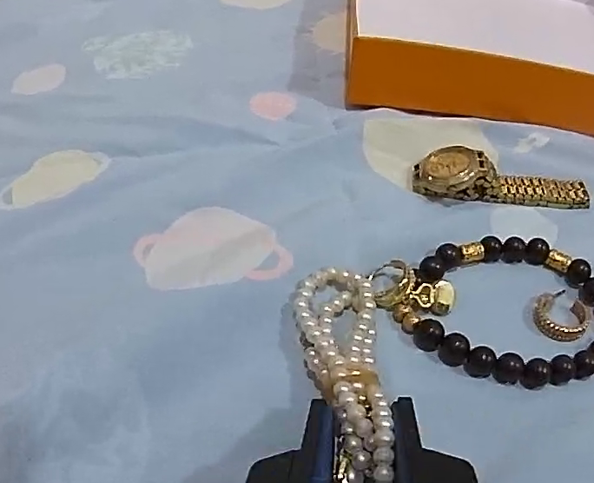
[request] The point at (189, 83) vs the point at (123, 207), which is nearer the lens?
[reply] point at (123, 207)
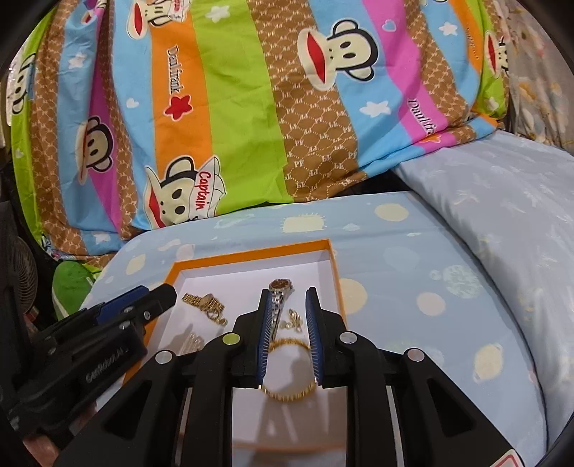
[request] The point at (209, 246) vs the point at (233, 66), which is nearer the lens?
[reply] point at (209, 246)
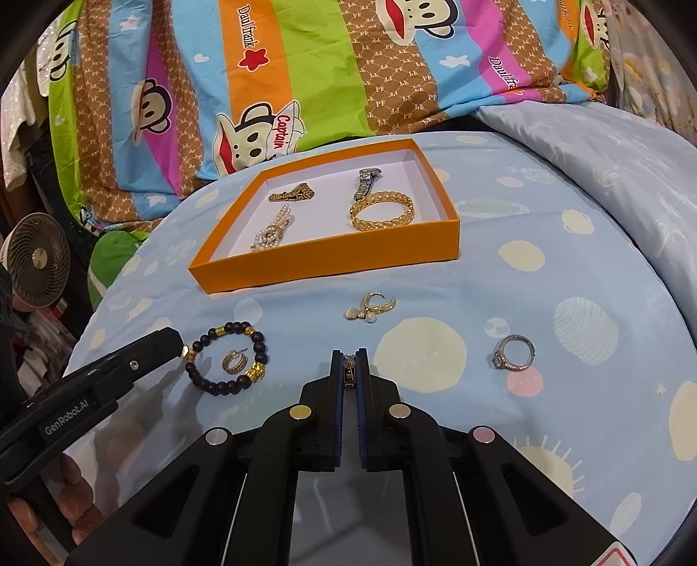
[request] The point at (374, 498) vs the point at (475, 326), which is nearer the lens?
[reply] point at (374, 498)
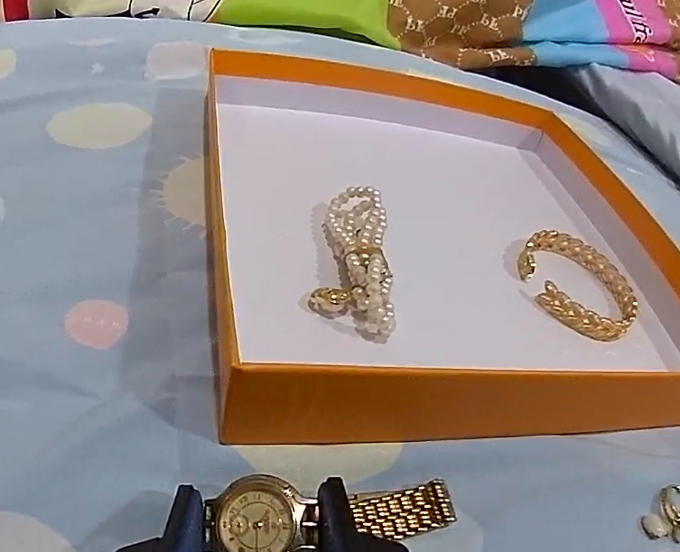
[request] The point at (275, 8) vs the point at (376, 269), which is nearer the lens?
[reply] point at (376, 269)
